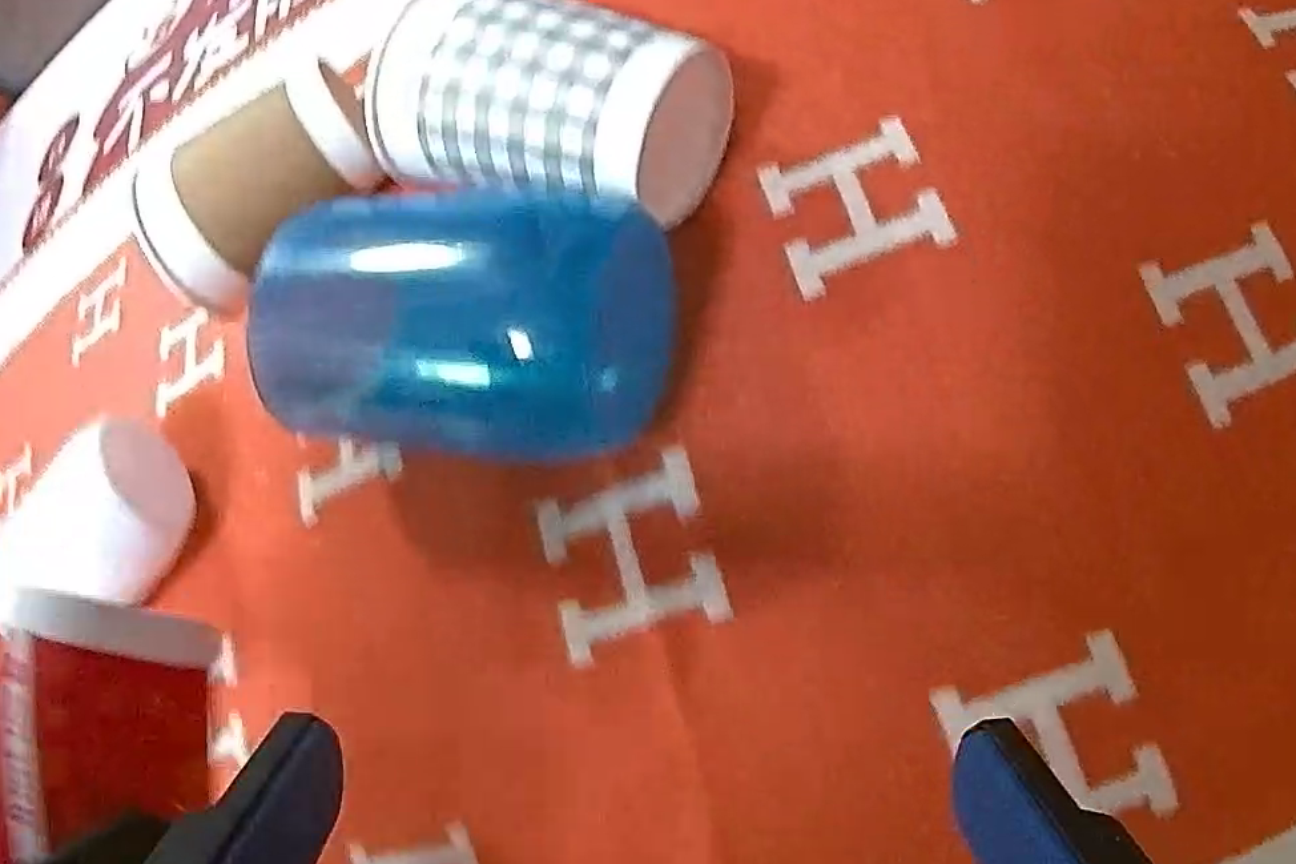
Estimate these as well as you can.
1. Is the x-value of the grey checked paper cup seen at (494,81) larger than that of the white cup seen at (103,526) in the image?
yes
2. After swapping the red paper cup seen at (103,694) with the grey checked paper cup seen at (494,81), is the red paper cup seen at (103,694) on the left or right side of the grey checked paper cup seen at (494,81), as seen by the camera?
right
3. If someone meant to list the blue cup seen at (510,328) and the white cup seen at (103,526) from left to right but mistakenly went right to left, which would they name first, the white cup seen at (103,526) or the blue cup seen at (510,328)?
the blue cup
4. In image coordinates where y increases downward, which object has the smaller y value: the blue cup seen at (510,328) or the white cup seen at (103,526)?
the blue cup
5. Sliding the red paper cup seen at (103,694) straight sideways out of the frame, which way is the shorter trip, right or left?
left
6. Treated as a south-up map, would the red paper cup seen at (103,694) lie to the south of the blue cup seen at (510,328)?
no
